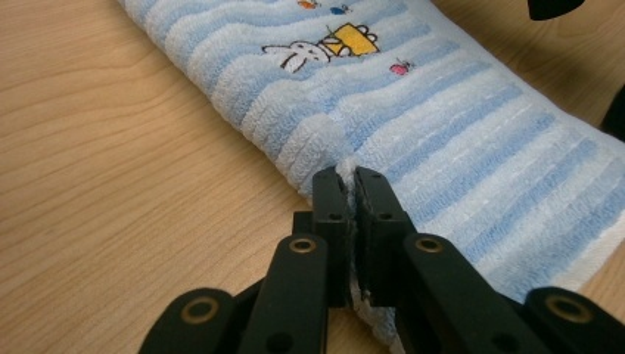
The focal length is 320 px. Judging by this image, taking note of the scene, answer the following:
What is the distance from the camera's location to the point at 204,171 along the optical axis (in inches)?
4.86

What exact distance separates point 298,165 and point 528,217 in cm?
7.6

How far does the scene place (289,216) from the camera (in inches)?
4.64

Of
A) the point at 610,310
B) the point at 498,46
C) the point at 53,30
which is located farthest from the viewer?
the point at 498,46

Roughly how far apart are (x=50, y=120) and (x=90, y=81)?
0.024 meters

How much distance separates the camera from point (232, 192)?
12.0 centimetres

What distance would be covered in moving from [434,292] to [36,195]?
0.430 feet

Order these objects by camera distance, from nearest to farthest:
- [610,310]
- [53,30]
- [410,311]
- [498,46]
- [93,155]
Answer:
[410,311]
[610,310]
[93,155]
[53,30]
[498,46]

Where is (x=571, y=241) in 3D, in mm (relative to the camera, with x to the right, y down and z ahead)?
(81, 20, 99)

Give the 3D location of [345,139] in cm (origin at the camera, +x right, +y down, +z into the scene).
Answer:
(1.1, -1.2, 10.5)

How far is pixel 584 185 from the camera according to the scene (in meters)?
0.112

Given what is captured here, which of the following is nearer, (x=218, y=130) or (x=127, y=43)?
(x=218, y=130)

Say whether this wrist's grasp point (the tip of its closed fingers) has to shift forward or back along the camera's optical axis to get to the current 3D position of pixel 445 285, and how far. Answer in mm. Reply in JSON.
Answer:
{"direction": "back", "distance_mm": 55}

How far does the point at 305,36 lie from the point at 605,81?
0.589 ft

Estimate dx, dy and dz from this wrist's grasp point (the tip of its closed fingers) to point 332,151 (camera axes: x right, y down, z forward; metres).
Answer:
(-0.004, -0.015, -0.015)

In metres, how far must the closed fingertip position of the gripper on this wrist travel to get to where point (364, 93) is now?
0.043

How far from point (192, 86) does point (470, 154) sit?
12.1 cm

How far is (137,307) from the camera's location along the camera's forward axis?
0.317ft

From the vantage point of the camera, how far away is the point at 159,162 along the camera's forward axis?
123 millimetres

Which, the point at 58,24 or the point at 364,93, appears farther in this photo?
the point at 58,24

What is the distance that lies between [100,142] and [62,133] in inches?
0.62

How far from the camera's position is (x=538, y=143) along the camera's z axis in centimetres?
12.7

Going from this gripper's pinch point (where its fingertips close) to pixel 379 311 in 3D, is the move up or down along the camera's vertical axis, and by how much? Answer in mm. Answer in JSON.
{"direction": "down", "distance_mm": 28}

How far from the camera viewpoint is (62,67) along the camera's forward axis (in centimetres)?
14.3

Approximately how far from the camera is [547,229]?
0.101 m

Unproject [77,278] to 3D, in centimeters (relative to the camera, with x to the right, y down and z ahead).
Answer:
(-7.4, 3.1, 9.9)

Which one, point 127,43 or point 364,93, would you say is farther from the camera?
point 127,43
